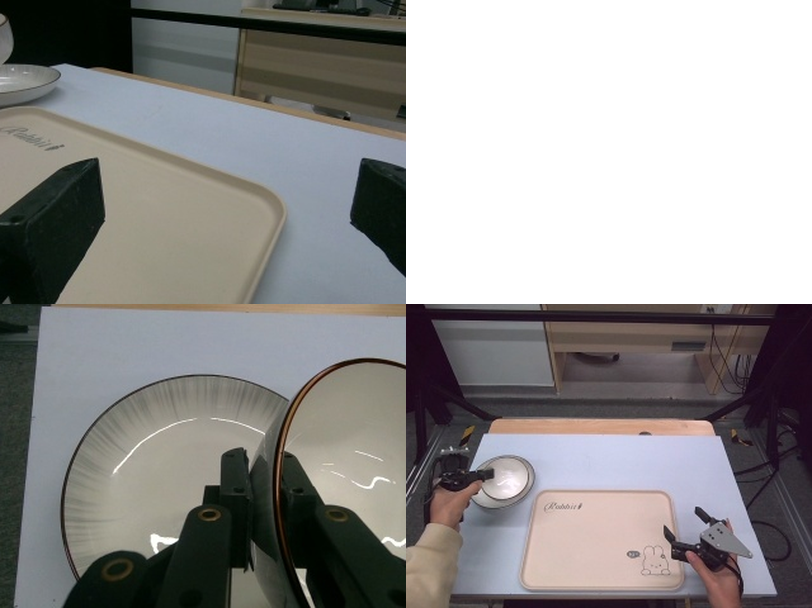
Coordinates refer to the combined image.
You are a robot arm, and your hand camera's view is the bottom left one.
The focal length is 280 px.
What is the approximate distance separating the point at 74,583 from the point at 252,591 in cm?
10.7

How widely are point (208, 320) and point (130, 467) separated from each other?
0.612ft

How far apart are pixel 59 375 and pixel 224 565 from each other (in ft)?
0.774

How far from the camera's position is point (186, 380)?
0.209 metres

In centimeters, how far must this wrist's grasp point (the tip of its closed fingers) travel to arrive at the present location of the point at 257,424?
11.5

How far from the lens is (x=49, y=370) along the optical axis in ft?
0.779

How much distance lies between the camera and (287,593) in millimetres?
66

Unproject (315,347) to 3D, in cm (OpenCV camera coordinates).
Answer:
(12.4, -11.9, 29.2)

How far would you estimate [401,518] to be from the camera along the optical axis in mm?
108

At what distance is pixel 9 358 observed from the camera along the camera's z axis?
1074 millimetres

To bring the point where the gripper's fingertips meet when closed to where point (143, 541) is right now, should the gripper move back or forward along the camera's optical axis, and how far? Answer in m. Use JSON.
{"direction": "forward", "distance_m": 0.066}

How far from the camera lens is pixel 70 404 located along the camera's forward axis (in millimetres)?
225

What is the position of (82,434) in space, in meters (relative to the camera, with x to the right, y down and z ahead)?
(-0.089, -0.017, 0.215)

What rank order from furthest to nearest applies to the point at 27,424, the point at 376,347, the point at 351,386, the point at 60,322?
the point at 27,424, the point at 376,347, the point at 60,322, the point at 351,386

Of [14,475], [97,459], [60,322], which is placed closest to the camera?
[97,459]

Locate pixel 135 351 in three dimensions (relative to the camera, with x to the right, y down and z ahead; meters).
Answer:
(-0.061, -0.095, 0.257)

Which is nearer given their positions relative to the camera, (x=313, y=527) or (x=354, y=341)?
(x=313, y=527)

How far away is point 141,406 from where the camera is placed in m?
0.201

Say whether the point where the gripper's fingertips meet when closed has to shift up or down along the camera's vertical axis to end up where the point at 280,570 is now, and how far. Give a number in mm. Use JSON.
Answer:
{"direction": "down", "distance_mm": 22}

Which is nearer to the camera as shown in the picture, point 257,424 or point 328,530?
point 328,530

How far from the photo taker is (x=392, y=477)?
0.110 metres

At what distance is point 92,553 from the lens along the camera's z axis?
0.159 meters

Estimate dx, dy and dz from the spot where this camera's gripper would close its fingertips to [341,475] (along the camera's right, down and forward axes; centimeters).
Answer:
(5.2, 0.3, 2.5)

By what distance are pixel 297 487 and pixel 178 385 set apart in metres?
0.153

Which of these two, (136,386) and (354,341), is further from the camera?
(354,341)

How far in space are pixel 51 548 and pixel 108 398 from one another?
0.118 m

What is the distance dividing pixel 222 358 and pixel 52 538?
20.3cm
